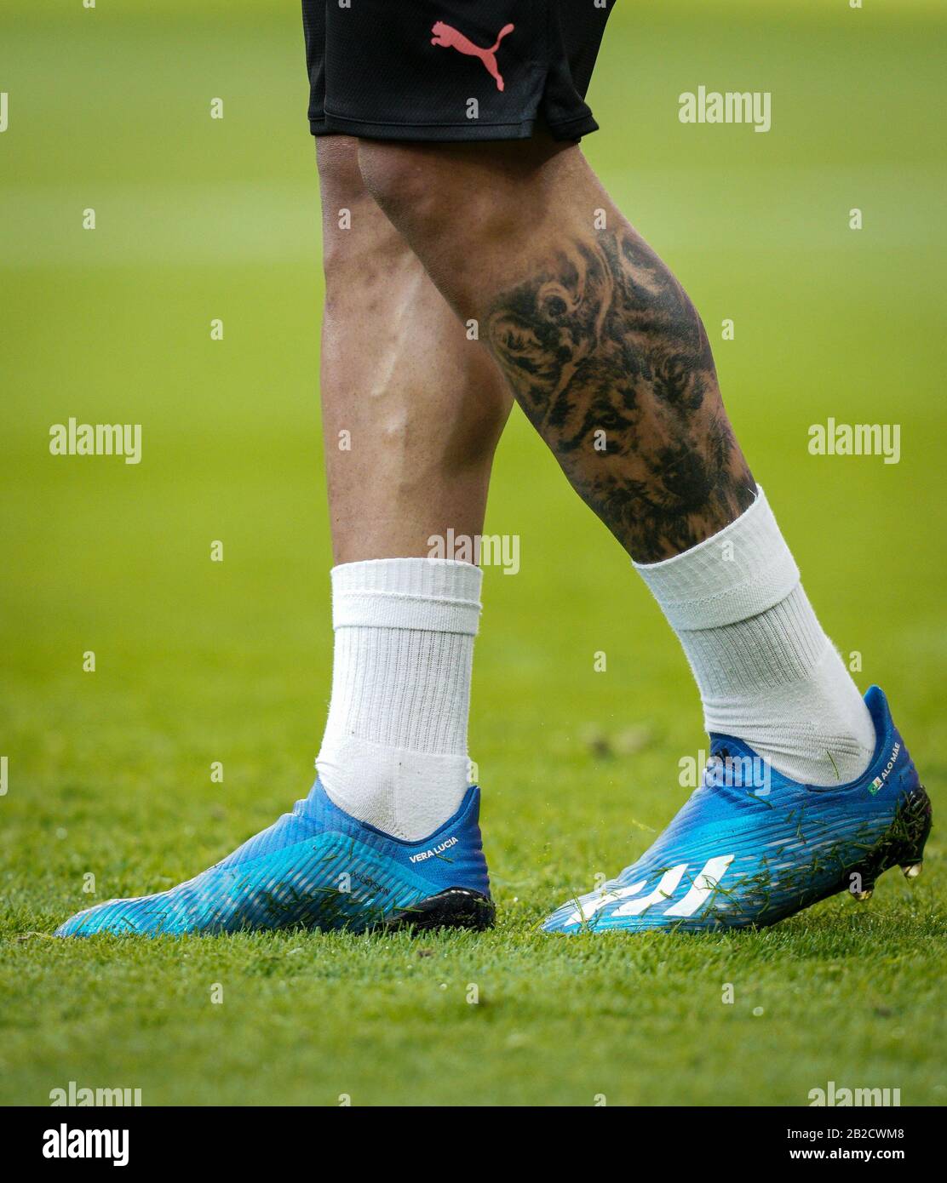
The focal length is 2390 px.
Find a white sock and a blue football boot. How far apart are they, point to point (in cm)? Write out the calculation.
White sock: at (762, 652), depth ~ 156.2 cm
Blue football boot: at (322, 880), depth ~ 159.1 cm
Offset across the image ~ 32.7 cm
Depth offset = 159.1 - 156.2 = 2.9 cm
Total distance = sqrt(offset across the image**2 + depth offset**2) = sqrt(32.7**2 + 2.9**2) = 32.8 cm
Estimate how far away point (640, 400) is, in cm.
150.4
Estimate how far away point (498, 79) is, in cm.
143.3
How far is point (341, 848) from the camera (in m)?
1.601
